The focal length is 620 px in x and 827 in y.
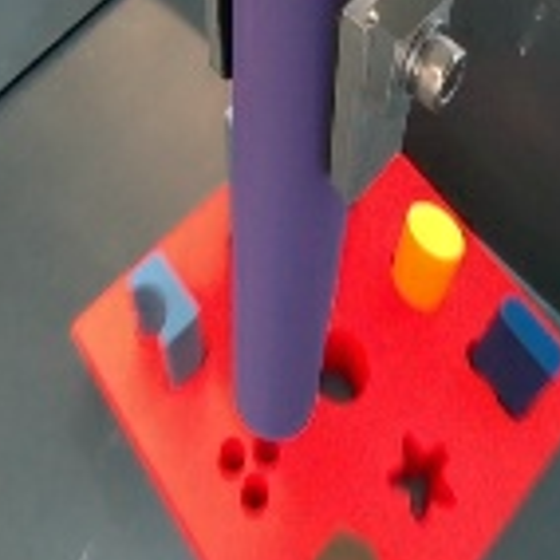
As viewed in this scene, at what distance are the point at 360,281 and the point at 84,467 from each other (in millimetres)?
198

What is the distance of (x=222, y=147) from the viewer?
0.488m

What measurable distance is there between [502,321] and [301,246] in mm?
209

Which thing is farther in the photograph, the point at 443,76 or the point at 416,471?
the point at 416,471

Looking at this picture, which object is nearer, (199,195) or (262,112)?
(262,112)

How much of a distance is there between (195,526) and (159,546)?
2.21 inches

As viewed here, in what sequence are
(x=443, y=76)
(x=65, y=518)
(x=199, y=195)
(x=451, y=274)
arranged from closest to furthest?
(x=443, y=76) < (x=451, y=274) < (x=65, y=518) < (x=199, y=195)

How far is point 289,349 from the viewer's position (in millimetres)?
197

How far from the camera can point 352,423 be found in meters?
0.364

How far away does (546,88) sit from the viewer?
0.387m

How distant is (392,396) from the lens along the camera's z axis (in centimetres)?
37.1

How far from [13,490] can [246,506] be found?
0.151m

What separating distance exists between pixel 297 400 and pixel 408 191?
0.226m

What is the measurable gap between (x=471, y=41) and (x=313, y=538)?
0.261 meters

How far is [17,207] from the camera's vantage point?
46.2 centimetres

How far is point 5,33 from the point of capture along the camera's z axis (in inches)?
19.34

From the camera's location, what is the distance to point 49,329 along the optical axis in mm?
431

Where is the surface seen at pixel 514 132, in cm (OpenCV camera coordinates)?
(16.0, -7.6, 41.5)

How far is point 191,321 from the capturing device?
32.9 centimetres

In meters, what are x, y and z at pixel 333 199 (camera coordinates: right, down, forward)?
(0.013, -0.016, 0.156)

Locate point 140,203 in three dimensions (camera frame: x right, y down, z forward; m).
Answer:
(-0.107, -0.045, 0.468)

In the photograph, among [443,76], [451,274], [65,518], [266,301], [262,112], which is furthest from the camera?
[65,518]

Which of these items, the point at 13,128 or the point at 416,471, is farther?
the point at 13,128
